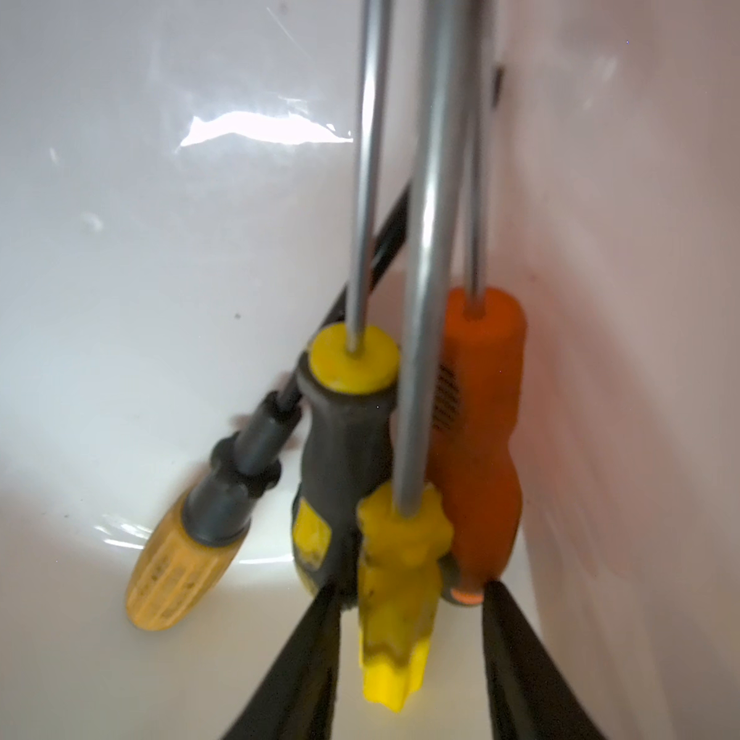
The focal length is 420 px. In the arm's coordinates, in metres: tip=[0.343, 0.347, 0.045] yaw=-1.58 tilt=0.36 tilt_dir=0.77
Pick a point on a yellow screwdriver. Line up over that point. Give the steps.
Yellow screwdriver: pixel (401, 641)
Where the gripper would land: (422, 605)
Gap right in the picture ~ -0.002 m
Gap up in the picture ~ -0.001 m
Picture right, in the arm's axes = (cos(yaw), sin(yaw)) = (cos(-1.58), sin(-1.58)) = (-0.009, -1.000)
Picture up, in the arm's axes = (-sin(yaw), cos(yaw)) = (1.000, -0.009)
Move = gap right * picture right + gap up * picture up = -0.002 * (-0.009, -1.000) + (-0.001) * (1.000, -0.009) = (-0.001, 0.002) m
New position = tip + move = (0.343, 0.347) + (-0.001, 0.002) = (0.342, 0.349) m
Distance to move = sqrt((-0.001)**2 + 0.002**2) = 0.002 m
Lined up before the move (within 0.02 m)? 0.002 < 0.02, so yes
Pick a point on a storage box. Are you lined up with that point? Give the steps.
Storage box: pixel (36, 191)
Where the gripper would land: (422, 605)
Gap right in the picture ~ -0.089 m
Gap up in the picture ~ 0.086 m
Picture right, in the arm's axes = (cos(yaw), sin(yaw)) = (cos(-1.58), sin(-1.58)) = (-0.009, -1.000)
Picture up, in the arm's axes = (-sin(yaw), cos(yaw)) = (1.000, -0.009)
Move = gap right * picture right + gap up * picture up = -0.089 * (-0.009, -1.000) + 0.086 * (1.000, -0.009) = (0.087, 0.088) m
New position = tip + move = (0.343, 0.347) + (0.087, 0.088) = (0.430, 0.435) m
Distance to move = sqrt(0.087**2 + 0.088**2) = 0.124 m
Lined up (within 0.02 m)? 0.124 >= 0.02, so no
